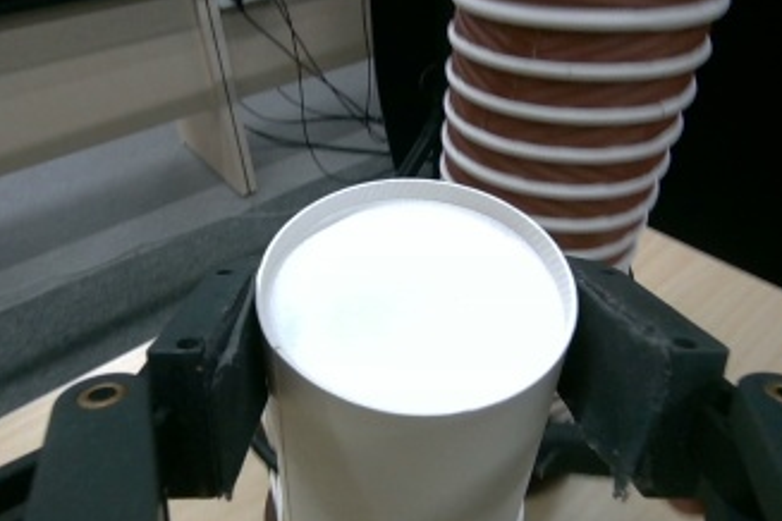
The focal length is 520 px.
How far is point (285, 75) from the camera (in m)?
1.56
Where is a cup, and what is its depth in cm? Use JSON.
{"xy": [414, 287], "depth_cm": 9.0}
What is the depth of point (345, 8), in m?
1.55
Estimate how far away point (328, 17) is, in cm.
153.6
